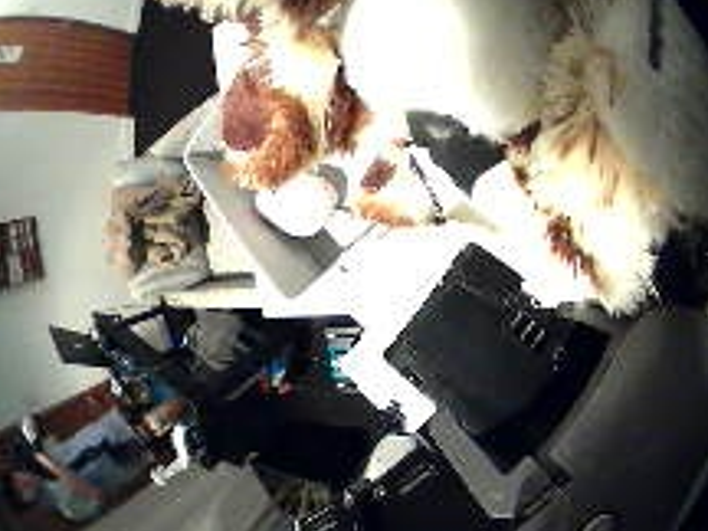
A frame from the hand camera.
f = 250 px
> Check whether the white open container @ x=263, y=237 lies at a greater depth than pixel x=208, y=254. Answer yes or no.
No
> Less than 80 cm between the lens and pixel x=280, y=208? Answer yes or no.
Yes
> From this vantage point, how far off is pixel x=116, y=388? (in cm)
Somewhere near 83.1 cm.
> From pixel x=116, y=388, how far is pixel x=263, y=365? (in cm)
Roughly 89.6 cm.
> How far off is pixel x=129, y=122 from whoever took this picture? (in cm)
Somewhere near 164.7 cm.
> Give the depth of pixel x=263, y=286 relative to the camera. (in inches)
The depth is 21.0 in.
